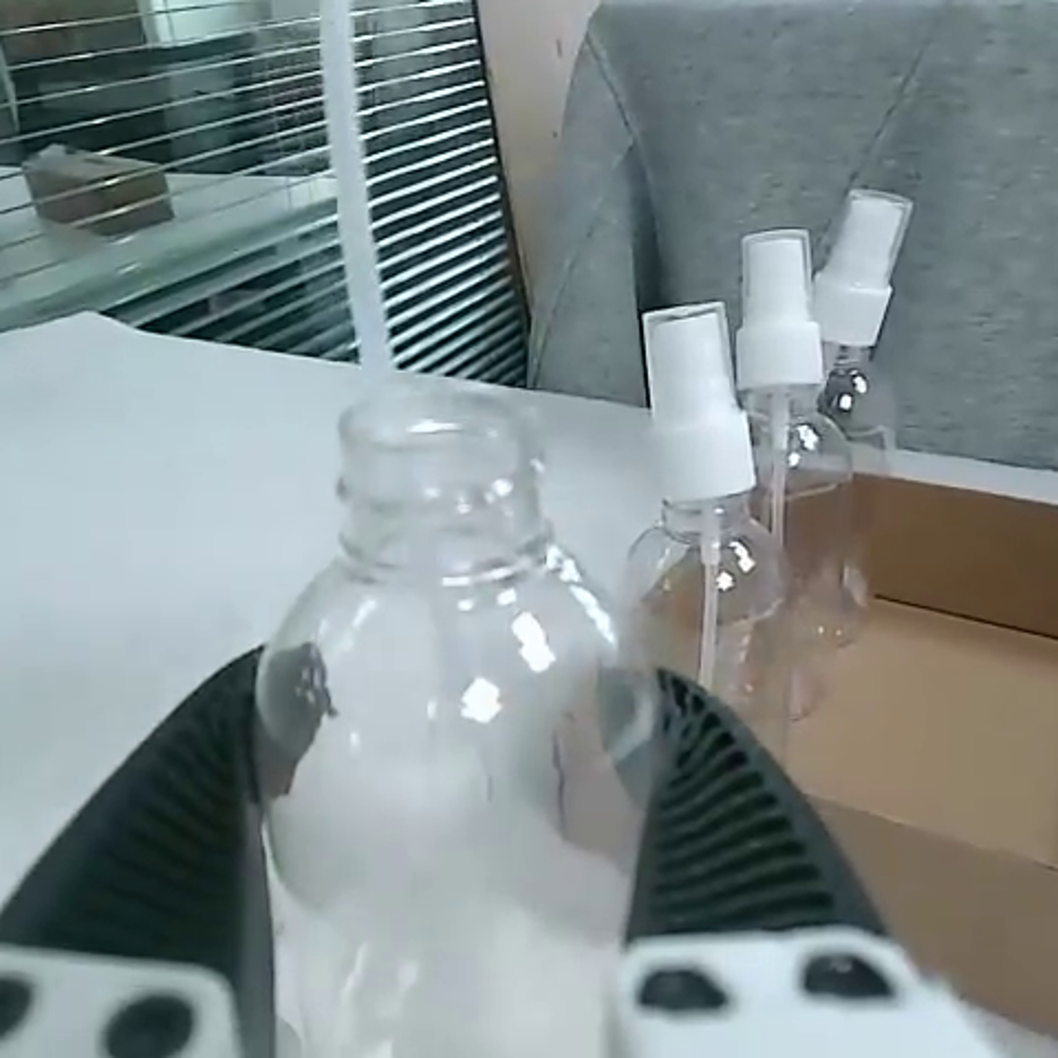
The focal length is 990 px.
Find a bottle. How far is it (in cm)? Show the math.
Location: (457, 732)
Opposite edges: (258, 720), (655, 720)
Span in the image = 655 − 258 = 397 px
Physical span ≈ 4.3 cm
Depth = focal length × physical span ÷ span in the image = 990 × 4.3 ÷ 397 = 10.7 cm
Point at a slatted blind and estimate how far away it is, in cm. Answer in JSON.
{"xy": [173, 263], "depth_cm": 88.2}
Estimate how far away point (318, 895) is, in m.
0.105
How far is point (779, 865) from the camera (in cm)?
8.9
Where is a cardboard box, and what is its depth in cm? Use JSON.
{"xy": [990, 759], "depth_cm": 30.1}
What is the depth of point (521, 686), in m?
0.099
